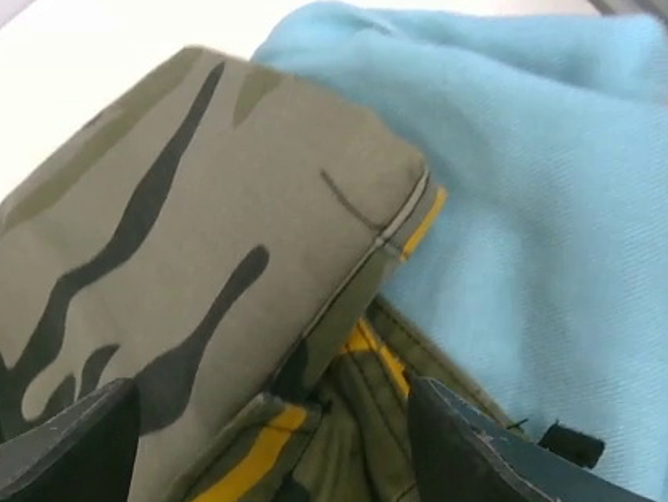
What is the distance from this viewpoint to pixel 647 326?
16.2 centimetres

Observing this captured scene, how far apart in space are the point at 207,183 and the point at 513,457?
5.03 inches

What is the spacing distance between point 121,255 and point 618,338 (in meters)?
0.146

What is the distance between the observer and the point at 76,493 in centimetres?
9.5

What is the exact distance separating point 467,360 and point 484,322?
0.040ft

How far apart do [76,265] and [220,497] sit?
0.096 metres

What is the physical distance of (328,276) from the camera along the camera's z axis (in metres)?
0.160

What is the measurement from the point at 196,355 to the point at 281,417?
0.028 m

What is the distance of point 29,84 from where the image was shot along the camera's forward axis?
1.918ft

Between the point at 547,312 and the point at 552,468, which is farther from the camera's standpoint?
the point at 547,312

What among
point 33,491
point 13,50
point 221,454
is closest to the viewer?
point 33,491

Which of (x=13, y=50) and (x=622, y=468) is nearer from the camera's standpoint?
(x=622, y=468)

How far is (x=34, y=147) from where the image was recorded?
0.560 metres

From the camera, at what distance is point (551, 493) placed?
8.1cm

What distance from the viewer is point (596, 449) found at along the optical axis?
0.155 meters

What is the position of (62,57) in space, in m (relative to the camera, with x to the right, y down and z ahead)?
(-0.252, -0.179, 0.583)

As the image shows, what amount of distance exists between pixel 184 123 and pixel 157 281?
0.204 ft

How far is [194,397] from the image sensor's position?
15.8 centimetres

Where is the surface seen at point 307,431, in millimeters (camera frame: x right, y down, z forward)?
(-8, 53, 181)

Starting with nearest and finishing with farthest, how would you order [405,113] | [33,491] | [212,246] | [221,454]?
[33,491]
[221,454]
[212,246]
[405,113]

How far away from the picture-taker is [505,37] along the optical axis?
203 mm

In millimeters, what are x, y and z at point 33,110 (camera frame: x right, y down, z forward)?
(-277, -129, 574)

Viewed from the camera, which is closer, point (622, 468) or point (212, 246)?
point (622, 468)
